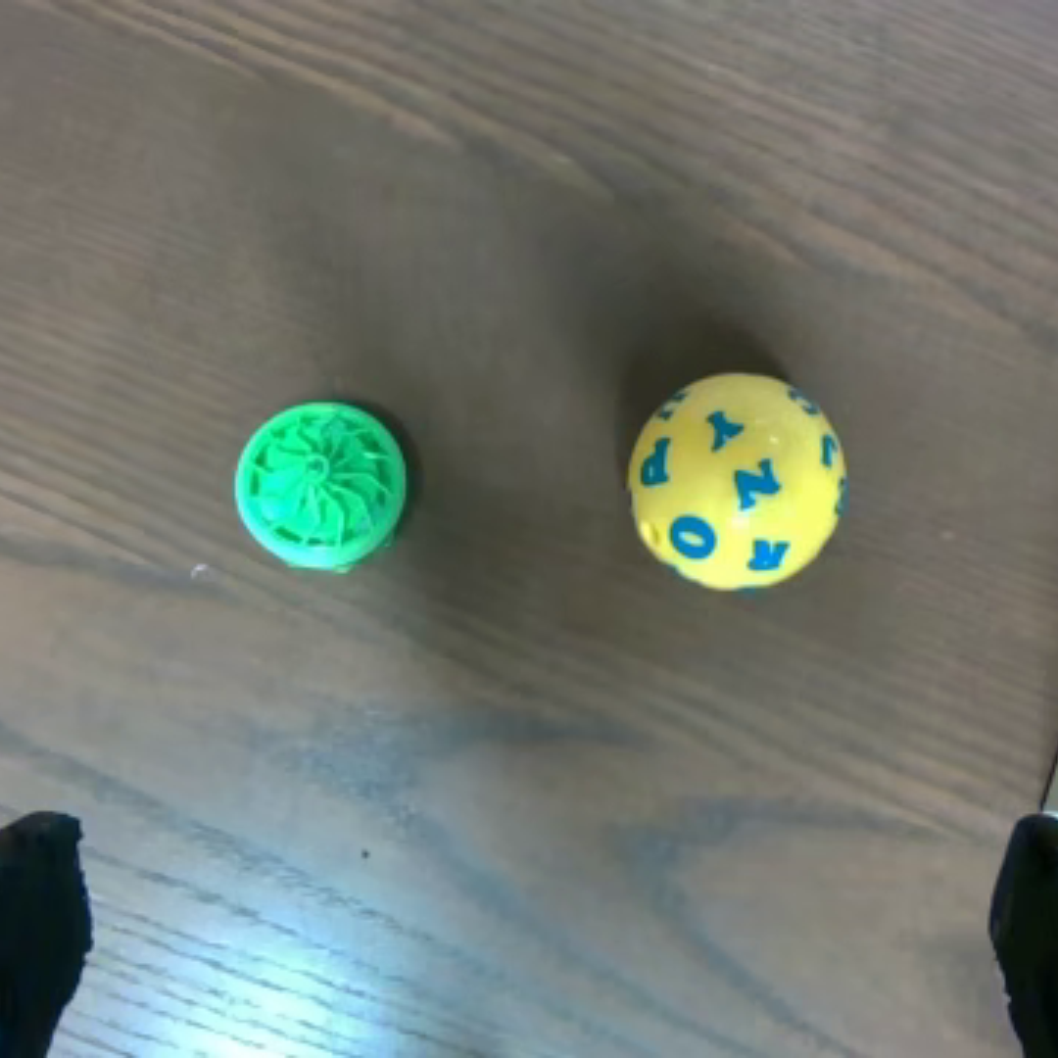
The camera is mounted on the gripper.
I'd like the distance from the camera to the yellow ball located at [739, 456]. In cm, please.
26.3 centimeters
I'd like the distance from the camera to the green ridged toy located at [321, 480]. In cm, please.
28.9 centimeters
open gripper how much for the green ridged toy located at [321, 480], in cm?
5.2 centimeters
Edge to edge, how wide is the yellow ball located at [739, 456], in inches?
2.4 inches
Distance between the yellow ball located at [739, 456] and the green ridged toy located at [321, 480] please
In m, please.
0.123 meters
